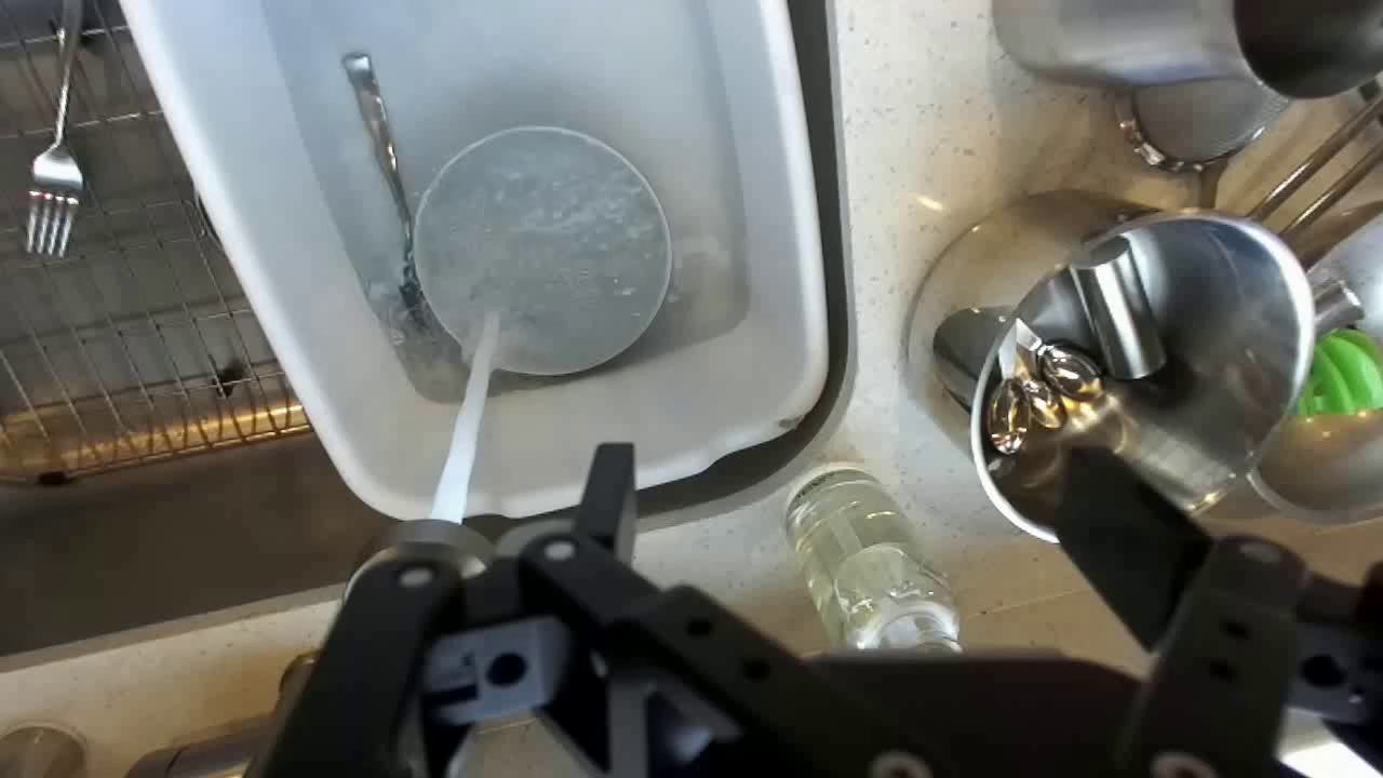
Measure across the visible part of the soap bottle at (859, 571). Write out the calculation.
True size: about 6.5 cm
Edge pixels: (808, 595), (917, 545)
Apparent size = sqrt((917 - 808)^2 + (595 - 545)^2) = 120 px
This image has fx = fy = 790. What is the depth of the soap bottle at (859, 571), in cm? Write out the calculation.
Depth = focal length * true size / apparent size = 790 * 6.5 / 120 = 42.8 cm
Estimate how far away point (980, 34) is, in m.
0.406
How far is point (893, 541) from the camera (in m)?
0.417
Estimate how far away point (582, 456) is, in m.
0.504
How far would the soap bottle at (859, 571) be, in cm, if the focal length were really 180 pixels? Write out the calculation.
Depth = focal length * true size / apparent size = 180 * 6.5 / 120 = 9.8 cm
